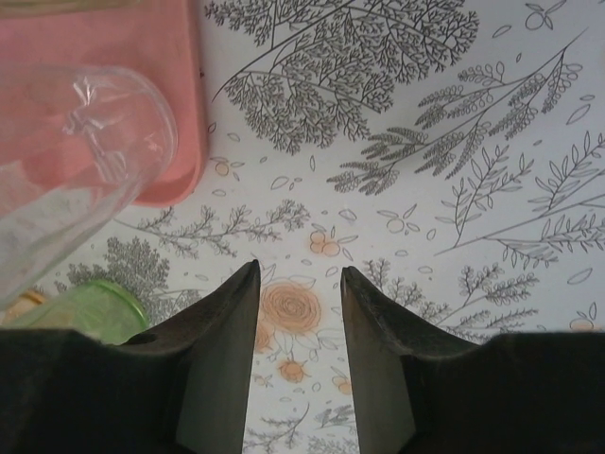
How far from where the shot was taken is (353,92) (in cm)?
16.2

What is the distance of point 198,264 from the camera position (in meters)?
0.231

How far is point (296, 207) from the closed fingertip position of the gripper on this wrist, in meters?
0.054

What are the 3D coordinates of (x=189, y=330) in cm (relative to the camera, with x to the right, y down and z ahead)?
(-2.5, 2.3, 8.0)

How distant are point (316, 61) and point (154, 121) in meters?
0.087

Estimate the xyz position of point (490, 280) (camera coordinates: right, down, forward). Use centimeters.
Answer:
(9.3, 2.7, 18.5)

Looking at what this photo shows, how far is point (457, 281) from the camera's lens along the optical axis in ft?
0.624

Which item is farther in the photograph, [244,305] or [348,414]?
[348,414]

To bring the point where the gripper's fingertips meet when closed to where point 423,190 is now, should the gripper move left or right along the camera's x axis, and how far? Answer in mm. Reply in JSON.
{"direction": "right", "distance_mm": 58}

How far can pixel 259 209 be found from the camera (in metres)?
0.201

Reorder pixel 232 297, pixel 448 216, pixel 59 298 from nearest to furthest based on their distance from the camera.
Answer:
1. pixel 232 297
2. pixel 448 216
3. pixel 59 298

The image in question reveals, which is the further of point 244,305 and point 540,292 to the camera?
point 540,292

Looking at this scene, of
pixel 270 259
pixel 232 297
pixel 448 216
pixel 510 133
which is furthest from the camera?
pixel 270 259

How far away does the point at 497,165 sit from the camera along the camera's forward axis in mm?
160

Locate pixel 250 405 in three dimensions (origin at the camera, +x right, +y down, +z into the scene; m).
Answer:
(-0.042, 0.138, 0.284)

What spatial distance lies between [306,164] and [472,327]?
12.5 centimetres

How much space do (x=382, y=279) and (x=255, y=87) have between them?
117 mm

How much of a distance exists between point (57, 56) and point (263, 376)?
0.230 m

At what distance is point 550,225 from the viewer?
165mm

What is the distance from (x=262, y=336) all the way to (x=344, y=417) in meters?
0.086

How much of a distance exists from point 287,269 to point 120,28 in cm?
14.6

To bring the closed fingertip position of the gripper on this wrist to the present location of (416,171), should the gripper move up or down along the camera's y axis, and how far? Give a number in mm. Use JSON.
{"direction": "up", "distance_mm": 44}

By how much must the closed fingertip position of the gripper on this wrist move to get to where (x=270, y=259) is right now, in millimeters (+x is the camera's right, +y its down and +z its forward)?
(-18, 1, 66)

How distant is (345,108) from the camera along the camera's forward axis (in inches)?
6.52

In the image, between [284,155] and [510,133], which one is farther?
[284,155]

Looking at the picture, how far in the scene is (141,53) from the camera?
6.88 inches

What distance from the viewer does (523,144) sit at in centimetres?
15.3
